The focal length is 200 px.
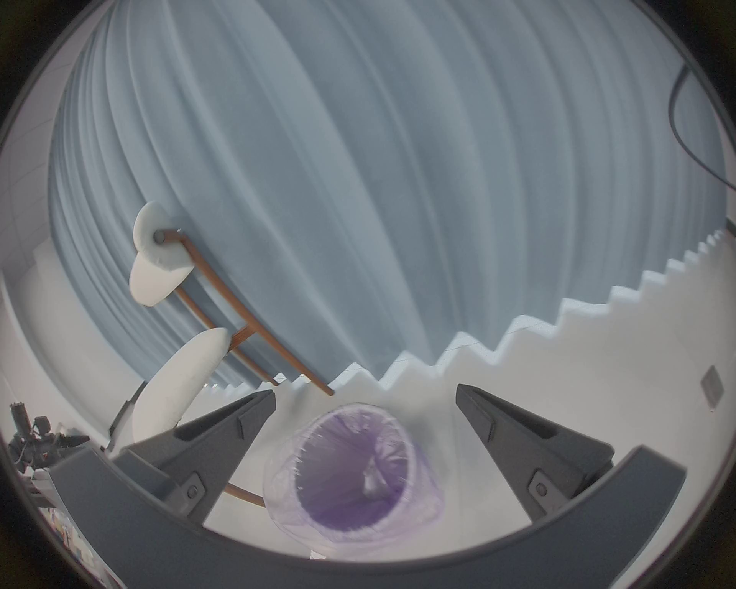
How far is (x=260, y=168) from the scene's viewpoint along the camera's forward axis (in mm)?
314

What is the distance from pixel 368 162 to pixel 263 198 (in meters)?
0.21

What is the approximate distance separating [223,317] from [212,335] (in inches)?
8.46

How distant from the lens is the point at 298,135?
30.8cm

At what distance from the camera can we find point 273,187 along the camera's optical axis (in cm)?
33.6

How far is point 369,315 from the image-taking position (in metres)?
0.52

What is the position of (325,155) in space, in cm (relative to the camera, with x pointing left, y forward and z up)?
(7.3, 29.6, 24.1)

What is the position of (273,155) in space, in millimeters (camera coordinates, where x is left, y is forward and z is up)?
(186, 321, 275)

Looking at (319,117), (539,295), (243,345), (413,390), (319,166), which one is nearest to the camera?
(319,117)

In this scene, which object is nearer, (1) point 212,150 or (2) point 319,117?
(2) point 319,117

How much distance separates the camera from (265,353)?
0.68m

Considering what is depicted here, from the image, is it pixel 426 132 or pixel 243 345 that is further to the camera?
pixel 243 345

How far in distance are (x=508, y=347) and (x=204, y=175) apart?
0.96 m

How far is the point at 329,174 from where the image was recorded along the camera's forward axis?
1.070 ft

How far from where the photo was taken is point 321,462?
0.30 metres

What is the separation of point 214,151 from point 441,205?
22.24 inches

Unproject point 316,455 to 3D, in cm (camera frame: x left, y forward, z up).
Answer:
(9.6, 30.3, -30.2)

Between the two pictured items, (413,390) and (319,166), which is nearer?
(319,166)

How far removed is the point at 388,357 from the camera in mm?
592

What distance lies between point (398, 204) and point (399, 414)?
549mm

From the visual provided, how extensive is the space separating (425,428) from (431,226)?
512 mm

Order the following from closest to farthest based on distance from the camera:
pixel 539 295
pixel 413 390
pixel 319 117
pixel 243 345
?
pixel 319 117
pixel 539 295
pixel 413 390
pixel 243 345

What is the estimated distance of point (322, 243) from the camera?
41.4 centimetres
